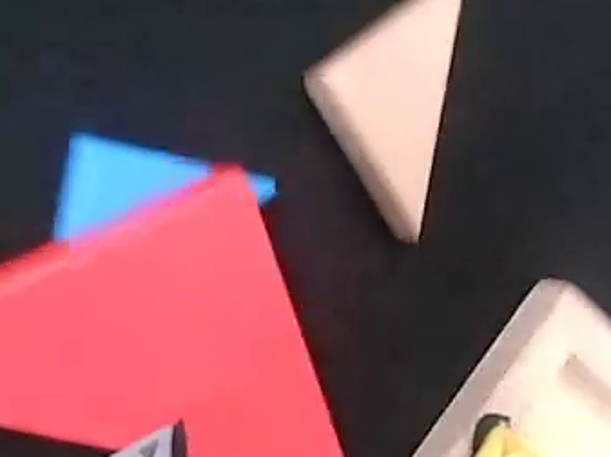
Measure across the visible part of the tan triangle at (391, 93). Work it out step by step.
Real size ≈ 2.5 cm
Opposite edges: (306, 77), (443, 103)
Apparent size = √((443 − 306)² + (103 − 77)²) = 139 px
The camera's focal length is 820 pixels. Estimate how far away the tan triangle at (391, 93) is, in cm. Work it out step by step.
Depth = focal length × real size ÷ apparent size = 820 × 2.5 ÷ 139 = 14.7 cm
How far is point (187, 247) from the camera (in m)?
0.126
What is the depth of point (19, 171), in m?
0.131
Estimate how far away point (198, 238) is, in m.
0.126
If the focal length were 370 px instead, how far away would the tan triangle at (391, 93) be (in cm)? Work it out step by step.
Depth = focal length × real size ÷ apparent size = 370 × 2.5 ÷ 139 = 6.7 cm
